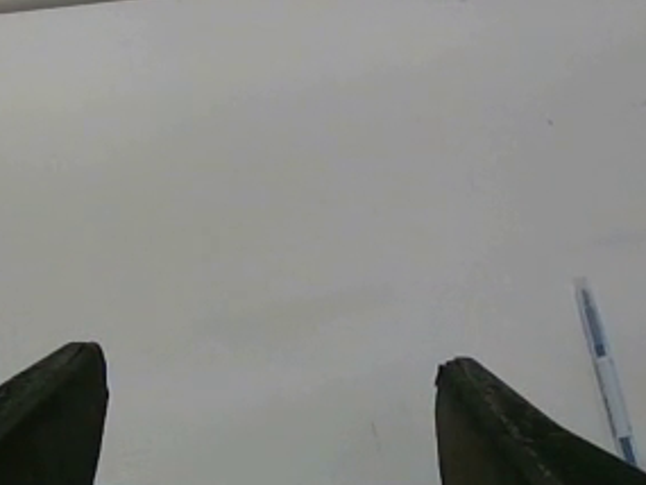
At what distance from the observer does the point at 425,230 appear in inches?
21.51

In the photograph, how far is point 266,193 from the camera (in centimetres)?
53.9

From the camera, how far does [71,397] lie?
0.129 metres

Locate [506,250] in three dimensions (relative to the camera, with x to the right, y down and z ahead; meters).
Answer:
(0.112, 0.005, 0.549)

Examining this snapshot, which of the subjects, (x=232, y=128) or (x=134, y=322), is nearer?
(x=134, y=322)

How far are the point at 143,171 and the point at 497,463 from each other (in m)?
0.456

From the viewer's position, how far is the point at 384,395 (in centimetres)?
49.1

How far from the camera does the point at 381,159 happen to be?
566mm

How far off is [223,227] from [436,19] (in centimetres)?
22.9

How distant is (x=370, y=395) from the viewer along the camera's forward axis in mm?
489

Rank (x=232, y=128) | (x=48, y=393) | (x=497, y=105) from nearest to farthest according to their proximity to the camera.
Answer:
(x=48, y=393) → (x=232, y=128) → (x=497, y=105)

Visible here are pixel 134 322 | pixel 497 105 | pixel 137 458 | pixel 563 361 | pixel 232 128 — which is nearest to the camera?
pixel 137 458

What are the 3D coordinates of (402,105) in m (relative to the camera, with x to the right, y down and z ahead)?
(0.052, -0.090, 0.589)

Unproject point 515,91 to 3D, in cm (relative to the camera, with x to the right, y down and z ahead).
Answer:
(13.0, -10.2, 61.1)

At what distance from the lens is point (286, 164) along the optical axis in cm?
55.1

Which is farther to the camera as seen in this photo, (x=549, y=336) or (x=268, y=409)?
(x=549, y=336)

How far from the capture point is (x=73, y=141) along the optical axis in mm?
532

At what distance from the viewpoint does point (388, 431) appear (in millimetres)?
481

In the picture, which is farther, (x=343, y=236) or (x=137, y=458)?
(x=343, y=236)

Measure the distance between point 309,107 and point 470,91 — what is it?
11.3cm

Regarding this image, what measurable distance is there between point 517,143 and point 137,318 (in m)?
0.274

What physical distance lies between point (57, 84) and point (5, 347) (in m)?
0.175

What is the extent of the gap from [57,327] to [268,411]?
4.82 inches
